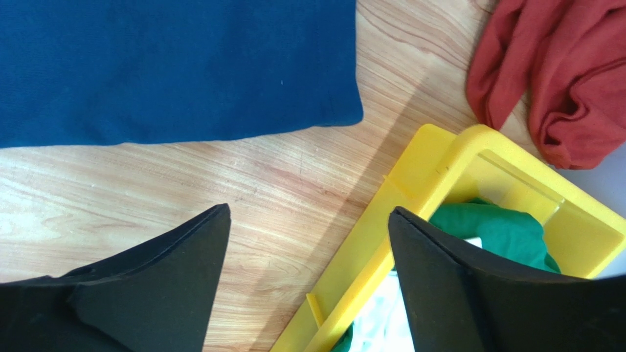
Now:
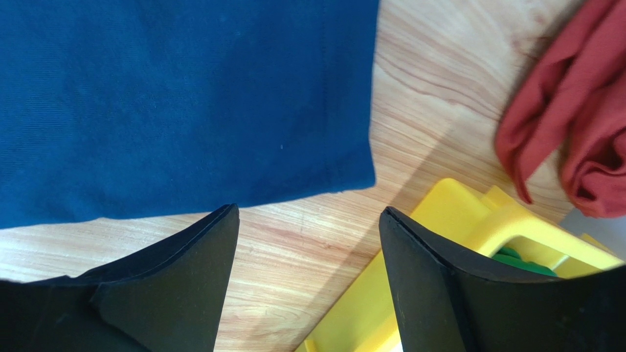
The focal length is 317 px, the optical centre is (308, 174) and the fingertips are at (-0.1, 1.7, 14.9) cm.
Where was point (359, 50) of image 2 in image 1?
out of view
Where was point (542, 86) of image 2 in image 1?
[498, 36]
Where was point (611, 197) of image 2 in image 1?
[575, 146]
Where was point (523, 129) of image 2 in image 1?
[488, 77]
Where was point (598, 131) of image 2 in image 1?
[551, 78]
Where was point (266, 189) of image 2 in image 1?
[269, 120]
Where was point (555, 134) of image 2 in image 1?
[517, 82]
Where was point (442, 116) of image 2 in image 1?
[418, 63]
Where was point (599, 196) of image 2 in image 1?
[563, 141]
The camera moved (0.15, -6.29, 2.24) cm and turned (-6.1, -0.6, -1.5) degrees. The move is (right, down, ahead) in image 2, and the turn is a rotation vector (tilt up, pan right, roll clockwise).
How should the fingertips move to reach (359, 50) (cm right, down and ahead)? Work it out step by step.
Same point in image 1: out of view, so can't triangulate
Depth by eye ≈ 14.9 cm
Right of the camera = (x - centre x) · depth / focal length = (359 - 308) · 14.9 / 317 = 2.4 cm
Down from the camera = (y - centre y) · depth / focal length = (50 - 174) · 14.9 / 317 = -5.8 cm
From the fingertips = (right, down, depth) - fingertips = (2.4, -5.8, 14.9) - (-0.1, 1.7, 14.9) = (2.5, -7.5, 0.0) cm
Between the fingers? no
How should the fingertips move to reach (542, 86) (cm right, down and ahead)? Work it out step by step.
Same point in image 1: (498, 36)
Lens distortion: small
Without the rotation = (498, 36) rotated by (6.1, 0.6, 1.5) degrees = (517, -2)
Parallax in y = -2 - 86 = -88 px
Pixels from centre = -2 - 174 = -176 px
Depth = (focal length · move down - pixels from centre · move ahead) / parallax = (317 · (-6.29) - (-176) · 2.24) / (-88) = (-1993.93 - (-394.24)) / (-88) = -1599.69 / (-88) = 18.2 cm
Right of the camera ≈ 13.6 cm
Down from the camera ≈ -5.1 cm
From the fingertips = (right, down, depth) - fingertips = (13.6, -5.1, 18.2) - (-0.1, 1.7, 14.9) = (13.7, -6.8, 3.3) cm
Between the fingers? no
